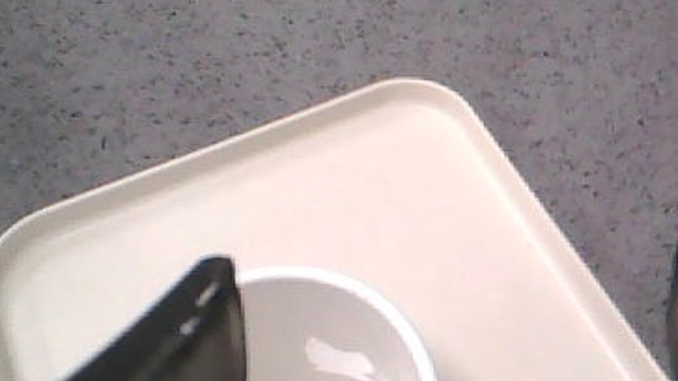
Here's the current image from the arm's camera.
distance from fingertips to the large cream-white rectangular plate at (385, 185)	30.4 cm.
